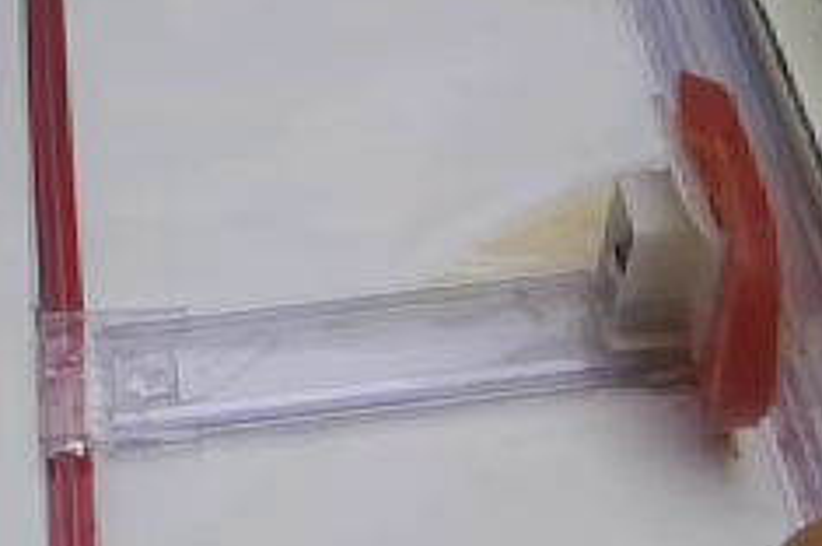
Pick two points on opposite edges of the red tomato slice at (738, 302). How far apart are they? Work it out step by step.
Physical size ≈ 7.7 cm
Edges: (721, 89), (748, 424)
Apparent size = √((748 - 721)² + (424 - 89)²) = 336 px
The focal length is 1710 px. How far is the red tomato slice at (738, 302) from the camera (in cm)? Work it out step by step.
Depth = focal length × physical size / apparent size = 1710 × 7.7 / 336 = 39.2 cm
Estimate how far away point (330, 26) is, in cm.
47.1
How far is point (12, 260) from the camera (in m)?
0.429
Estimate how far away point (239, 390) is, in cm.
40.5
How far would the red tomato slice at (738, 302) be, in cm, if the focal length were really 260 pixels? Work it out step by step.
Depth = focal length × physical size / apparent size = 260 × 7.7 / 336 = 6.0 cm
